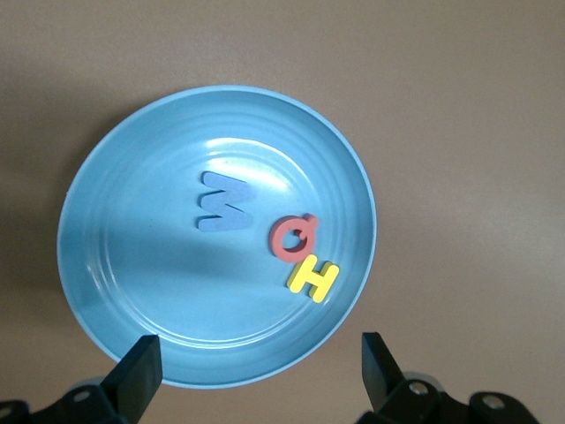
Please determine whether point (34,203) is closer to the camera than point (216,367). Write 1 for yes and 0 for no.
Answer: 1
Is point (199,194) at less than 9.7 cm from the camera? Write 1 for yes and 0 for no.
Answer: 0
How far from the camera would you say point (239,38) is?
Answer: 20.9 cm
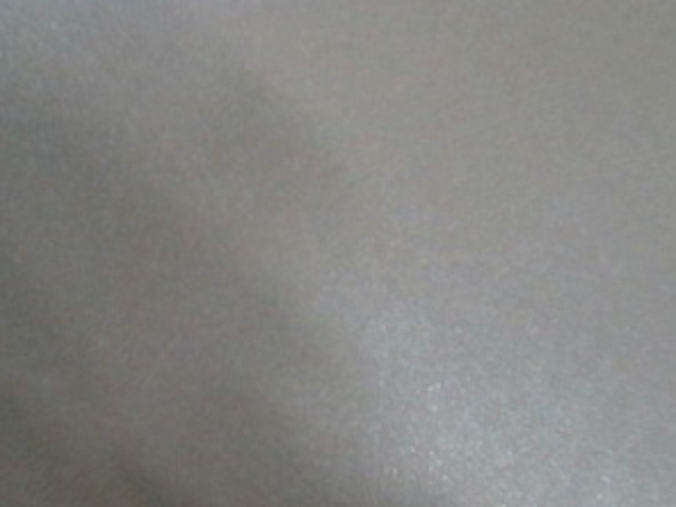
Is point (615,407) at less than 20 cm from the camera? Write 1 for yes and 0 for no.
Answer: 1
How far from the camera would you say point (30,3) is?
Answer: 14.7 cm
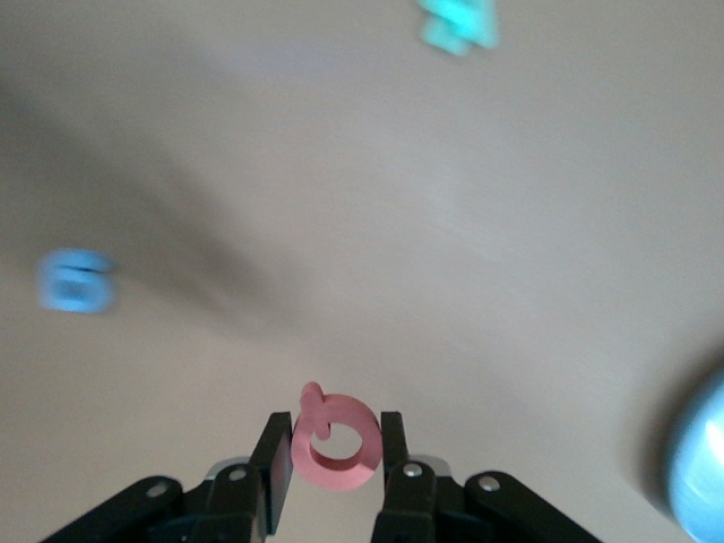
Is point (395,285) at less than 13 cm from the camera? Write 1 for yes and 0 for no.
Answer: 0
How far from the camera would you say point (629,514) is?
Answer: 36.4 cm
